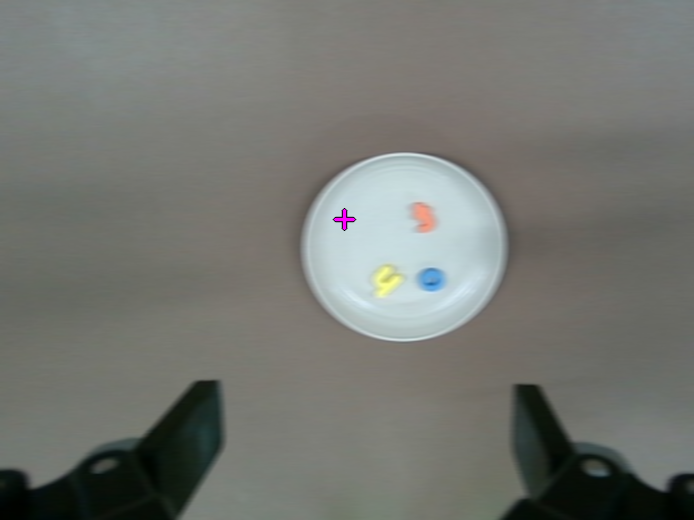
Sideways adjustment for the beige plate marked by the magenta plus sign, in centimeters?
Left 4.6 centimeters
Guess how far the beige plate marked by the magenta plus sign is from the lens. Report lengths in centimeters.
49.9 centimeters
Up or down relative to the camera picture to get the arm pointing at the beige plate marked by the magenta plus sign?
Up
